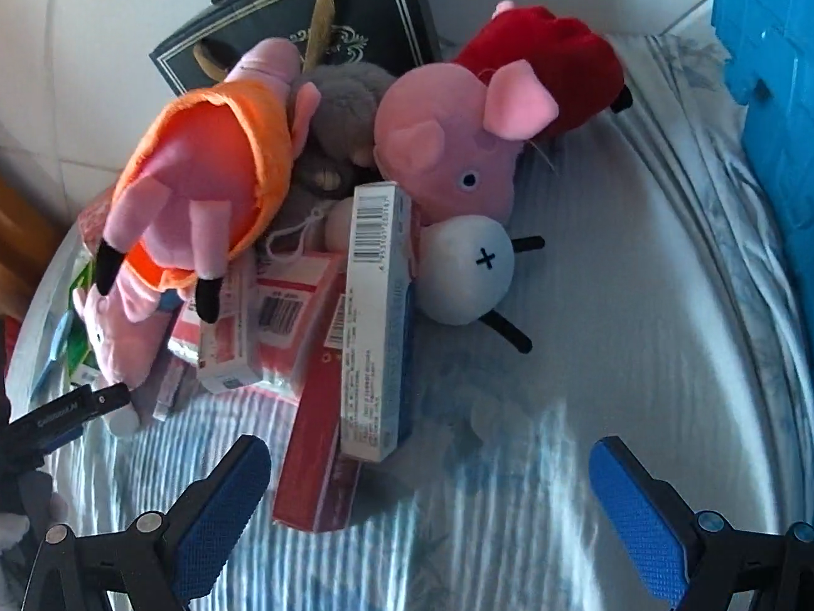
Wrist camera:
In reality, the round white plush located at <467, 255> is 4.9 cm wide.
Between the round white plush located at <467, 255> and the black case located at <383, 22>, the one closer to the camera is the round white plush.
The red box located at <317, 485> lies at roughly 17.2 cm from the camera.
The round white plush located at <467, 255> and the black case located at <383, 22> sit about 25.4 cm from each other.
